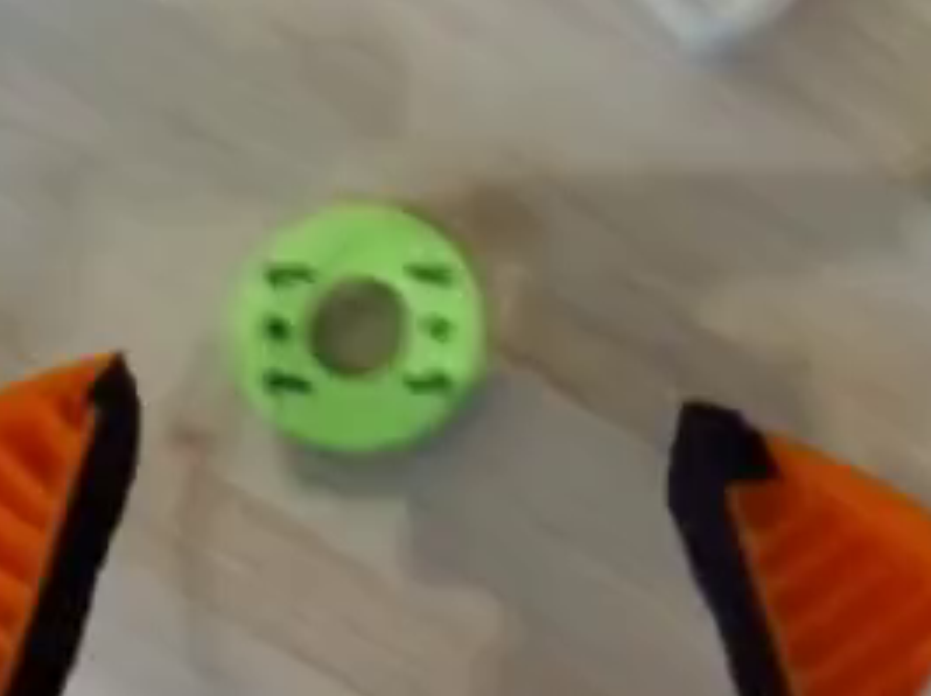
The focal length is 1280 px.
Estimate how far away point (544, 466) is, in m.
0.47
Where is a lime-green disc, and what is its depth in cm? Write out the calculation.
Position in the image: (358, 323)
Opposite edges: (232, 327), (481, 327)
Span in pixels = 481 - 232 = 249 px
Real span: about 8.7 cm
Depth = focal length * real span / span in pixels = 1280 * 8.7 / 249 = 44.7 cm
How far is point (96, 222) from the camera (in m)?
0.47
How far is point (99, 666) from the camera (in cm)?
47.7
